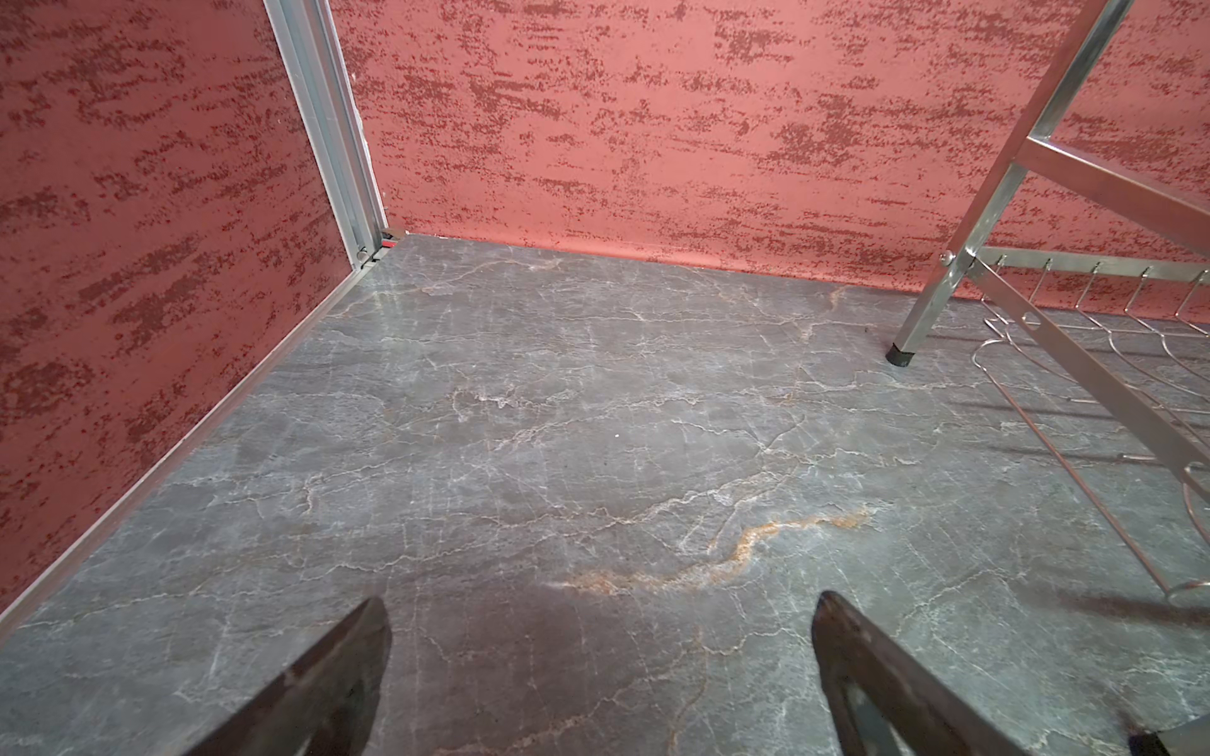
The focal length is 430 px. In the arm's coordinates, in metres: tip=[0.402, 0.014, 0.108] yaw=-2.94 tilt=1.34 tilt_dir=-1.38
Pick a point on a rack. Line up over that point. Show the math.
Rack: pixel (1079, 366)
Where the gripper would land: (581, 742)
Error right in the image ~ 0.239 m
Error up in the image ~ 0.120 m
Image right, in the arm's axes = (cos(yaw), sin(yaw)) = (cos(-2.94), sin(-2.94)) = (-0.980, -0.200)
Image up, in the arm's axes = (-sin(yaw), cos(yaw)) = (0.200, -0.980)
Move = error right * image right + error up * image up = 0.239 * (-0.980, -0.200) + 0.120 * (0.200, -0.980) = (-0.210, -0.165) m
New position = tip + move = (0.402, 0.014) + (-0.210, -0.165) = (0.192, -0.151) m
Length of the move = sqrt((-0.210)**2 + (-0.165)**2) = 0.267 m
Lined up before moving (within 0.02 m)? 0.267 >= 0.02, so no
